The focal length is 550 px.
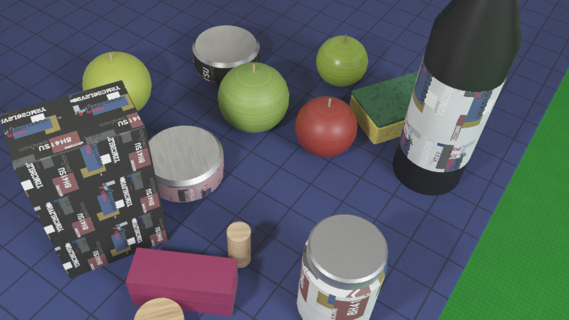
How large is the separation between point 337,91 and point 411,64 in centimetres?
12.0

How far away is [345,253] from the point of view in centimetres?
42.6

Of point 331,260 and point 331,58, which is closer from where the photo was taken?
point 331,260

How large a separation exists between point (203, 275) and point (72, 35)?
441 millimetres

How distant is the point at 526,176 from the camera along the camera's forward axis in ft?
4.71

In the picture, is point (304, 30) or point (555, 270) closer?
point (304, 30)

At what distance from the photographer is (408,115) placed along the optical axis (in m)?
0.56

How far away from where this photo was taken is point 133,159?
0.44 m

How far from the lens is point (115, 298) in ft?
1.65

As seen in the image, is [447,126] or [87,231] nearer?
[87,231]

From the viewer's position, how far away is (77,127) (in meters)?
0.42

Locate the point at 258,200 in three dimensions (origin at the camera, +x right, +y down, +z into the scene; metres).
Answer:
(-0.028, 0.043, 0.581)

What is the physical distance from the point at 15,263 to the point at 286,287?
0.26 meters

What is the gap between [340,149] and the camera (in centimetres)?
59.5

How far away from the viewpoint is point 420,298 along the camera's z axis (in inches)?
20.30

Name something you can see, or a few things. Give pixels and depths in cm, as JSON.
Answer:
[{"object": "block", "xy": [184, 280], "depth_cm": 47.2}, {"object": "can", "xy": [223, 51], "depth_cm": 68.6}, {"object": "cylinder", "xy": [239, 243], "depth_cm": 49.5}, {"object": "jar", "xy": [341, 269], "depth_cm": 41.6}]

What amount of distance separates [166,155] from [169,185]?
3.8 cm

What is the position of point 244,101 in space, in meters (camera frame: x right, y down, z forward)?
(-0.043, -0.062, 0.591)
